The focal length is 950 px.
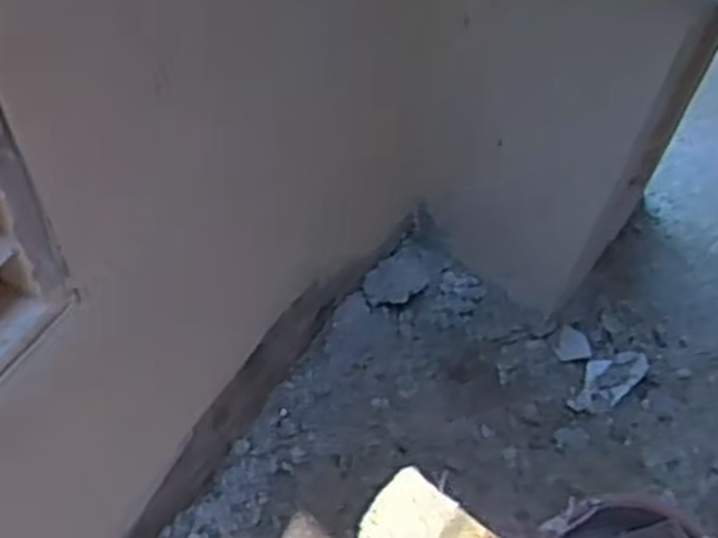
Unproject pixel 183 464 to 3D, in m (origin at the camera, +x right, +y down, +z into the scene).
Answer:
(-0.214, 0.234, 1.173)

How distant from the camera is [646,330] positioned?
1.532 metres

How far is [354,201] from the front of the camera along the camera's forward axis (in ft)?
4.255

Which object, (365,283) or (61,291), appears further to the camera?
(365,283)

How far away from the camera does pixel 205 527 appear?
1.270m

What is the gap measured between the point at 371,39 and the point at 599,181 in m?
0.332

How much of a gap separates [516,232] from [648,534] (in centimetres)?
42.3

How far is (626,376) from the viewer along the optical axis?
1.492 meters

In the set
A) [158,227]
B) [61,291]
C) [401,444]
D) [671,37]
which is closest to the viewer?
[61,291]

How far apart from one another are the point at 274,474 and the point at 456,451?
271 millimetres

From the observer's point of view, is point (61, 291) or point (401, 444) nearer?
point (61, 291)

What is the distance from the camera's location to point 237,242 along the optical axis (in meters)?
1.225

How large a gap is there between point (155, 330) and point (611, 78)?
633 mm

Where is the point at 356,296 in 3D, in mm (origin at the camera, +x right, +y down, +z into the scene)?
(-5, 39, 1431)

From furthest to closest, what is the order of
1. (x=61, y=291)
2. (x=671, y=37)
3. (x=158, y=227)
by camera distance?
1. (x=158, y=227)
2. (x=671, y=37)
3. (x=61, y=291)

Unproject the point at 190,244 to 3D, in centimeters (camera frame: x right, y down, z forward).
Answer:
(-21.7, -3.2, 121.4)

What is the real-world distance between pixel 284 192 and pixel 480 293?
1.364 feet

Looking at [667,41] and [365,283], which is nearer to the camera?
[667,41]

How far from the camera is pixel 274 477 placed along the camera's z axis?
4.364 ft

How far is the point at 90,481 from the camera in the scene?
1183 mm

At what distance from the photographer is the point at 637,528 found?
47.93 inches

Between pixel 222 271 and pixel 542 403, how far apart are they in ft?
1.786

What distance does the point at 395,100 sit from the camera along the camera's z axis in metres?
1.223
